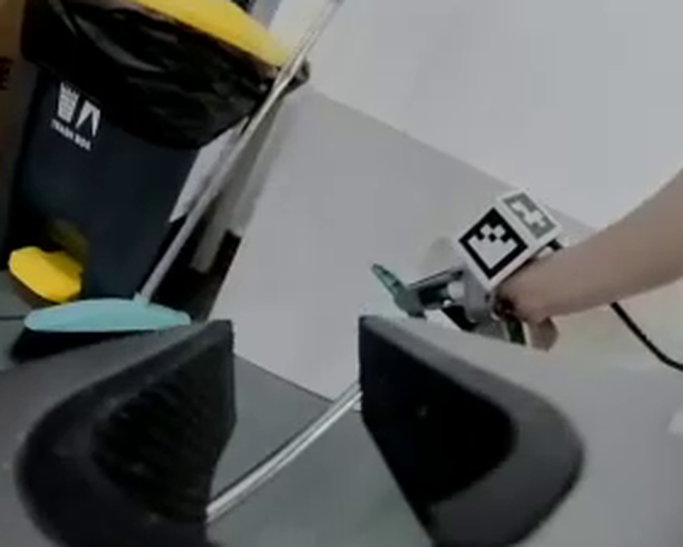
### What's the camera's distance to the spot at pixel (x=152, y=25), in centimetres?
~29.3 cm

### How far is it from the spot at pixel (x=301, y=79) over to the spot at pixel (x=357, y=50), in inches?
~6.6 in

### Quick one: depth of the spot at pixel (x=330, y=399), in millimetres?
~747 mm

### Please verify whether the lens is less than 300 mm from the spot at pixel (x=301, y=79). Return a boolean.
false

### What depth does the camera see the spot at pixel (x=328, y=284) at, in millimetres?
~637 mm

